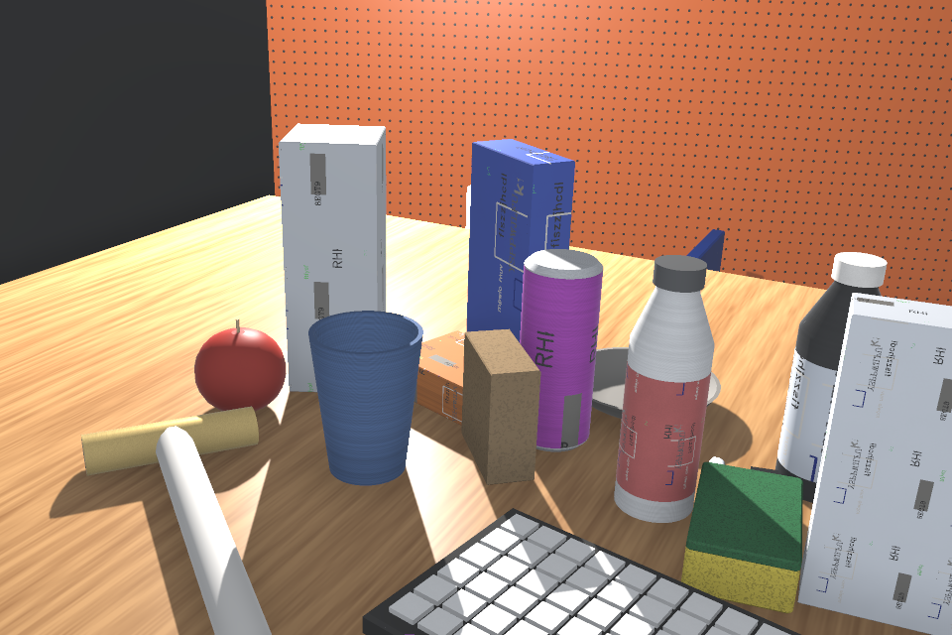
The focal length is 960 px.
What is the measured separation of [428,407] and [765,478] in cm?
25.6

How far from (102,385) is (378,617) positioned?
0.37m

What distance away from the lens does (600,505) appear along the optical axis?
60.9cm

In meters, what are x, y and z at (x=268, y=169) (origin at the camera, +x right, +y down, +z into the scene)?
(-0.279, -0.199, 1.290)

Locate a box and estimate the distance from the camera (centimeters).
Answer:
[512, 225], 73.9 centimeters

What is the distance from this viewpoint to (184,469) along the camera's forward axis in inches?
23.01

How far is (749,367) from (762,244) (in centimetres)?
219.1

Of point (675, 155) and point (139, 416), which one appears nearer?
point (139, 416)

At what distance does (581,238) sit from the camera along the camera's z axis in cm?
293.2

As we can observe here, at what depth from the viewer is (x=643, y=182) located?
2.86 m

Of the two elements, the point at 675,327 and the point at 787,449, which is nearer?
the point at 675,327

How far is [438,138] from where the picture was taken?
9.355 feet

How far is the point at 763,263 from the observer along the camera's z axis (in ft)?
9.58

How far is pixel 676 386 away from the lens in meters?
0.56

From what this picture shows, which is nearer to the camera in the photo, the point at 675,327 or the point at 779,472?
the point at 675,327

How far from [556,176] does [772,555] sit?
12.74 inches

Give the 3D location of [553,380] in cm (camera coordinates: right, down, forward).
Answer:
(5.2, 4.2, 64.7)

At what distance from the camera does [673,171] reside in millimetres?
2838

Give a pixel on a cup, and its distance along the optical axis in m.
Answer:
(366, 391), 0.589 m
